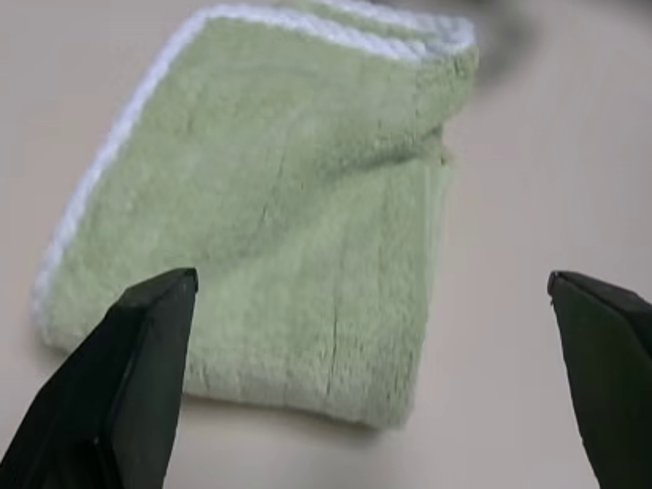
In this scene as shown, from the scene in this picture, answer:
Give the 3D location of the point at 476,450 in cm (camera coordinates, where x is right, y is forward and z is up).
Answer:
(5.5, 23.2, -7.6)

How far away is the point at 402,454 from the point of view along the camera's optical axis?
22.8 cm

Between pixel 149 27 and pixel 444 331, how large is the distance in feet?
0.790

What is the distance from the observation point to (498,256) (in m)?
0.285

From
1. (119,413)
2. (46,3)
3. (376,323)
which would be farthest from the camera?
(46,3)

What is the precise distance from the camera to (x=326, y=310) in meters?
0.218

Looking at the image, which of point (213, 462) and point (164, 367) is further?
point (213, 462)

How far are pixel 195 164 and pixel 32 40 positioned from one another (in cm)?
16.9

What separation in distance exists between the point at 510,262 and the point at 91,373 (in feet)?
0.756

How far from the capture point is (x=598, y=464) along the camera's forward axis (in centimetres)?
9.9

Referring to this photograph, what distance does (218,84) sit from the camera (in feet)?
0.874

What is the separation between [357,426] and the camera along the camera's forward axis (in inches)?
9.14

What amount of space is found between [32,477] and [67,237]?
0.558 feet

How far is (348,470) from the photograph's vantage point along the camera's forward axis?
0.223 metres

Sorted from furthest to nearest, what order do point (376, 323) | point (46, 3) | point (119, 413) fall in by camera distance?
point (46, 3)
point (376, 323)
point (119, 413)

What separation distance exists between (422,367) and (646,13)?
32.1 cm

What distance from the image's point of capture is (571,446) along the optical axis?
0.778 ft

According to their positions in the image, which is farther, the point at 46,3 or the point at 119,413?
the point at 46,3

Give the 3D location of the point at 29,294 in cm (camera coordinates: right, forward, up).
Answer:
(-11.9, 24.8, -2.0)

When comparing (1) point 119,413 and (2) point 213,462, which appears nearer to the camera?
(1) point 119,413

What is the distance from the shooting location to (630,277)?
0.287 meters

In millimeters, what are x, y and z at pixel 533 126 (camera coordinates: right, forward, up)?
(113, 339, 64)

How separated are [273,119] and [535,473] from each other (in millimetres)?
170
